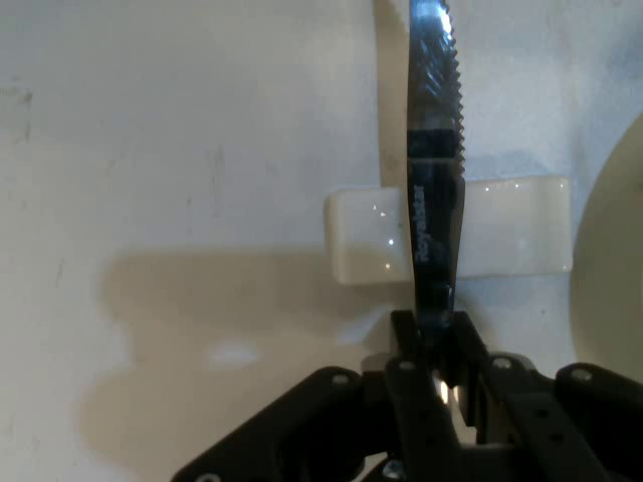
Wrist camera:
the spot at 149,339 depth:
208mm.
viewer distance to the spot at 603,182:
201mm.
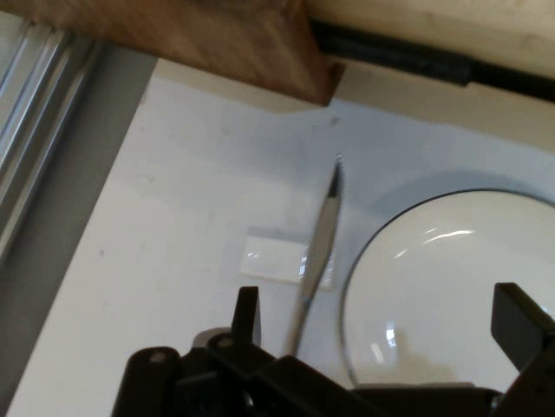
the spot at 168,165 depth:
456mm.
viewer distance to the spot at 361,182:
404mm.
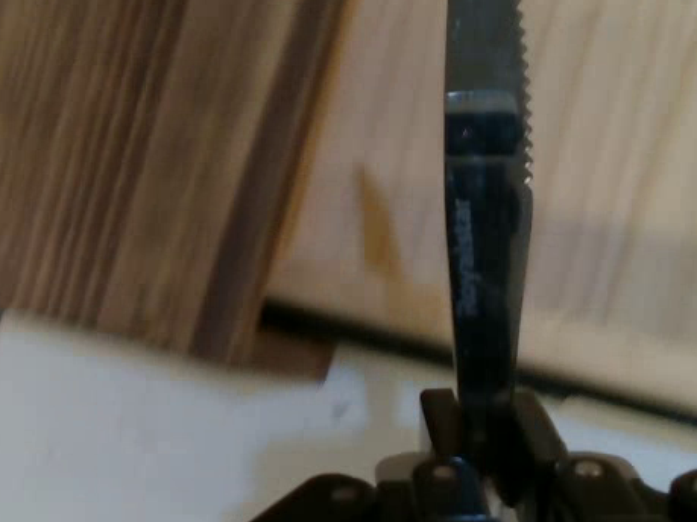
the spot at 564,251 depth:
398mm.
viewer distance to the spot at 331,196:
425mm.
